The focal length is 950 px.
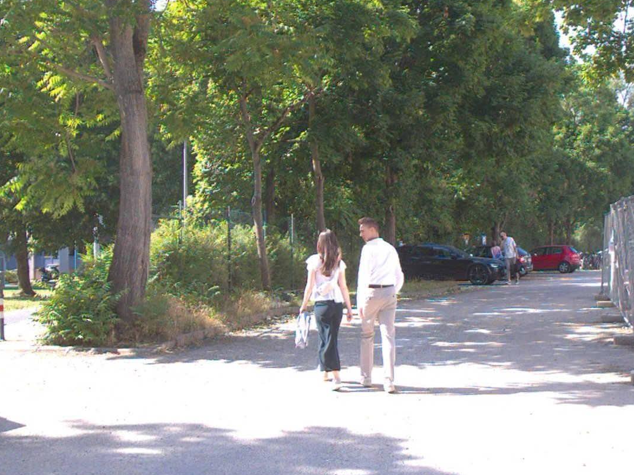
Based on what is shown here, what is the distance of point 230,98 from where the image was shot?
19.9 metres

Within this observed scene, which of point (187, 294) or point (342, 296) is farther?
point (187, 294)

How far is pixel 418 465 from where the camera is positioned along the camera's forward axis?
6639 millimetres

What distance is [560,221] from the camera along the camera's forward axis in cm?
6724

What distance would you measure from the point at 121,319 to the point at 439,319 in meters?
6.84

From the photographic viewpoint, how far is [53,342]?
1396 cm

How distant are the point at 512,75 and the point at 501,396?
2007 centimetres

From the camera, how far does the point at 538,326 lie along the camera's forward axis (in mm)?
16246

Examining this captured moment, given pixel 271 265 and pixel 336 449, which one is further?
pixel 271 265

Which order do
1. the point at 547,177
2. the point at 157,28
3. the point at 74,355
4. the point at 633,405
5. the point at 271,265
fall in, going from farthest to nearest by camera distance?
the point at 547,177, the point at 271,265, the point at 157,28, the point at 74,355, the point at 633,405

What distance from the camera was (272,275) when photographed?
2287cm

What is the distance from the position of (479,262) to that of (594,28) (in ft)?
59.3

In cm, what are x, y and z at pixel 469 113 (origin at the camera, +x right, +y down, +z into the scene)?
(430, -335, 2685)

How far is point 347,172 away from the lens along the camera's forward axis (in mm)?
28945

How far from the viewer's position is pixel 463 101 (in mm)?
27197

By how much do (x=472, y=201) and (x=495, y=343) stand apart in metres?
30.6

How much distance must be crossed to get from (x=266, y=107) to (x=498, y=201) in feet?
99.8

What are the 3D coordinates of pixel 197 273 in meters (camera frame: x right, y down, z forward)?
(-2.22, 0.64, 17.79)

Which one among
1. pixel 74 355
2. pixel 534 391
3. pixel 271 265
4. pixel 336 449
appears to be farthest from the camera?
pixel 271 265

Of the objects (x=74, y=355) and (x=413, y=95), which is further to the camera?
(x=413, y=95)

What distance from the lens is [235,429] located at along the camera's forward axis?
8.10 meters

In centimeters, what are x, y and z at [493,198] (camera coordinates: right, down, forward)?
(945, -199, 5073)

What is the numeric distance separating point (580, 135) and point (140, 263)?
52.0m
